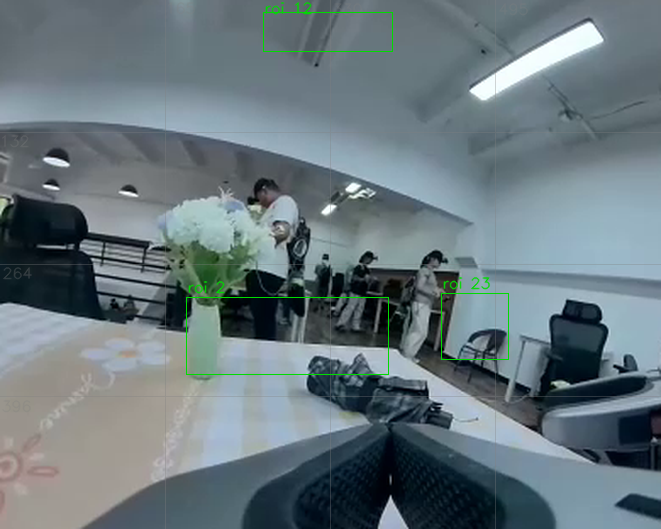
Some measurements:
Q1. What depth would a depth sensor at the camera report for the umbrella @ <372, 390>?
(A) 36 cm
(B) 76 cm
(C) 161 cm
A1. A

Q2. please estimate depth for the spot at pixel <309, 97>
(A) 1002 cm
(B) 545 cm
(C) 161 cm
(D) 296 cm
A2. D

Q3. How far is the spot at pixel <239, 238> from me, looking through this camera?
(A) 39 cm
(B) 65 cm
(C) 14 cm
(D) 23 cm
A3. A

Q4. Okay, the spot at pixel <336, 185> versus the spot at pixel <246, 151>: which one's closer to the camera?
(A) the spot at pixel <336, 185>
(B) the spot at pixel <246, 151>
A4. B

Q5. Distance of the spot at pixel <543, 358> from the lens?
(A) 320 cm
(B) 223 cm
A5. B

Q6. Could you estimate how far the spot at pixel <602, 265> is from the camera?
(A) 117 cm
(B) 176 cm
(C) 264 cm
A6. B

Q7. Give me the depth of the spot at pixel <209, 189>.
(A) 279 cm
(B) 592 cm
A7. B

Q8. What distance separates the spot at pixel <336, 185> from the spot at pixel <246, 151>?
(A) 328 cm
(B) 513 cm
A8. A

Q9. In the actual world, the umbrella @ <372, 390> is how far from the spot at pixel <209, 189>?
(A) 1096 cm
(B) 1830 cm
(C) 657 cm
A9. C

